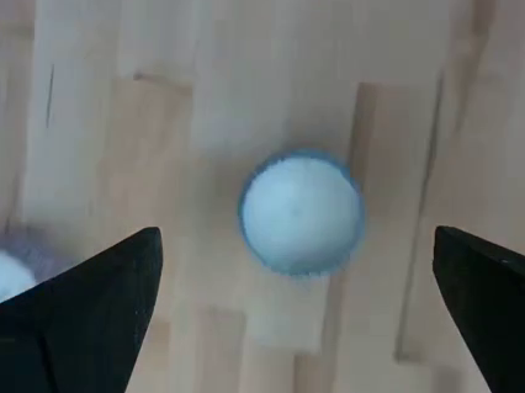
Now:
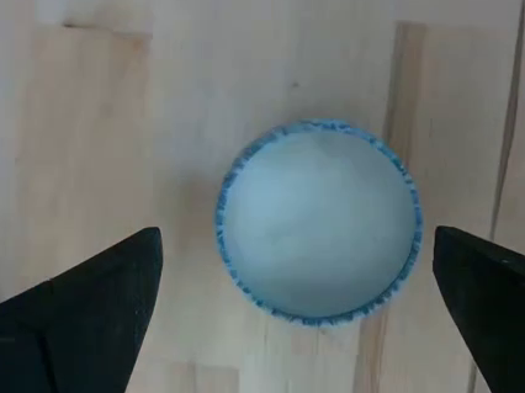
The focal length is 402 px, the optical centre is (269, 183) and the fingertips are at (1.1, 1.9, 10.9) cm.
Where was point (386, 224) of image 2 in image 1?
[343, 212]
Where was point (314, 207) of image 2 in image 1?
[301, 202]
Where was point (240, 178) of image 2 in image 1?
[254, 185]
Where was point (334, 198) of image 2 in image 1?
[313, 197]
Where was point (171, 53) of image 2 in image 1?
[208, 98]
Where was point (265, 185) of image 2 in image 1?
[270, 190]
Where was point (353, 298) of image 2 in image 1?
[322, 256]
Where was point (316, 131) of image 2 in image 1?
[303, 159]
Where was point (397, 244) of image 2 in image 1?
[349, 224]
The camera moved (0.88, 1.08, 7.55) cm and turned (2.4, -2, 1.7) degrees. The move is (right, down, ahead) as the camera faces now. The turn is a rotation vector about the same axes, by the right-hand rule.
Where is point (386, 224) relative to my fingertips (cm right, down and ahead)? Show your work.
Match in image 1: (343, 212)
Lens distortion: small
With the camera's turn undone = (343, 212) rotated by (-2.4, 2, -1.7) degrees = (359, 227)
Disparity in x = 359 − 386 = -27 px
Pixels from centre = 359 − 269 = 90 px
Depth = (focal length × move right − pixels from centre × move ahead) / disparity = (402 × 0.88 − 90 × 7.55) / (-27) = (353.76 − 679.5) / (-27) = -325.74 / (-27) = 12.1 cm
Right of the camera = (x − centre x) × depth / focal length = (386 − 269) × 12.1 / 402 = 3.5 cm
Down from the camera = (y − centre y) × depth / focal length = (224 − 183) × 12.1 / 402 = 1.2 cm
From the fingertips = (right, down, depth) − fingertips = (3.5, 1.2, 12.1) − (1.1, 1.9, 10.9) = (2.4, -0.7, 1.2) cm
Is that point where the fingertips would close? maybe
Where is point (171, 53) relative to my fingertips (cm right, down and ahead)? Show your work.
Match in image 1: (208, 98)
Lens distortion: small
With the camera's turn undone = (208, 98) rotated by (-2.4, 2, -1.7) degrees = (220, 117)
Disparity in y = 117 − 53 = 64 px
Pixels from centre = 117 − 183 = -66 px
Depth = (focal length × move down − pixels from centre × move ahead) / disparity = (402 × 1.08 − (-66) × 7.55) / 64 = (434.16 − (-498.3)) / 64 = 932.46 / 64 = 14.6 cm
Right of the camera = (x − centre x) × depth / focal length = (171 − 269) × 14.6 / 402 = -3.6 cm
Down from the camera = (y − centre y) × depth / focal length = (53 − 183) × 14.6 / 402 = -4.7 cm
From the fingertips = (right, down, depth) − fingertips = (-3.6, -4.7, 14.6) − (1.1, 1.9, 10.9) = (-4.7, -6.6, 3.7) cm
Is that point where the fingertips would close? no
